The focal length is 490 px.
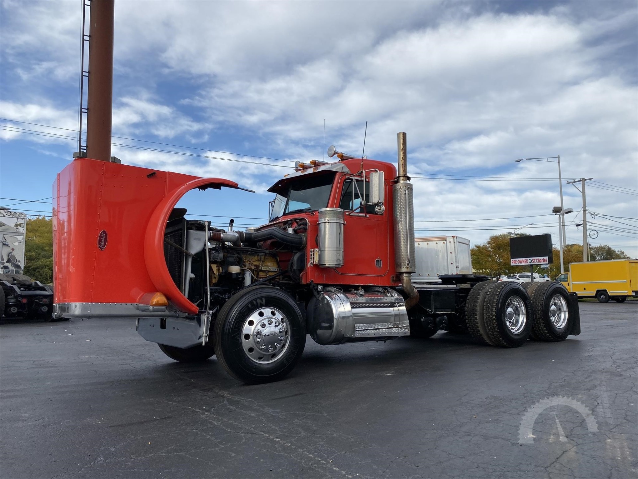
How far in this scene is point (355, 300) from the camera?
7199 mm

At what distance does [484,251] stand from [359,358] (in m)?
41.7

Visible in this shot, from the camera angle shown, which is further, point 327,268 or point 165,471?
point 327,268

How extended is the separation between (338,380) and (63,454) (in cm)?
344

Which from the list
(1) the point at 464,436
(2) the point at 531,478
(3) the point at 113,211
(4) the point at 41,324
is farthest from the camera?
(4) the point at 41,324

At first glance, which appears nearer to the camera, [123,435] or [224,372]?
[123,435]

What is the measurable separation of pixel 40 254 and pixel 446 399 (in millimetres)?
42563

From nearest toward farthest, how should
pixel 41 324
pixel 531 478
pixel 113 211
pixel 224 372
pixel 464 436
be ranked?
pixel 531 478, pixel 464 436, pixel 113 211, pixel 224 372, pixel 41 324

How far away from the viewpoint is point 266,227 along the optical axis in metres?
8.34

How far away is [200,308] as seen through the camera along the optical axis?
20.5 feet

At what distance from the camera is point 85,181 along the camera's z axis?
5.31 m

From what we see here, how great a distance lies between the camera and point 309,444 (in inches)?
154

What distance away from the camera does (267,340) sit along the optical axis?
6121 millimetres

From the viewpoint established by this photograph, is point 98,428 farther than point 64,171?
No

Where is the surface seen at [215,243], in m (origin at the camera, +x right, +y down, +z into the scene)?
(-1.37, 0.05, 6.49)

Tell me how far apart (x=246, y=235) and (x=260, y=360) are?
5.78 ft

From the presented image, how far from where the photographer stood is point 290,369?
6.34 m

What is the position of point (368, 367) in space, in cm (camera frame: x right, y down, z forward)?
(75, 192, 733)

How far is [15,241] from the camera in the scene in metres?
18.3

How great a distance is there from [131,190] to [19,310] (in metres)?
14.2

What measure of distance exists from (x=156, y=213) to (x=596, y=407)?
520 centimetres

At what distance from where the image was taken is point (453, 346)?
31.2 ft

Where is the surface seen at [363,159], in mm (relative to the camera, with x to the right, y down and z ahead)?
(741, -1351, 8227)
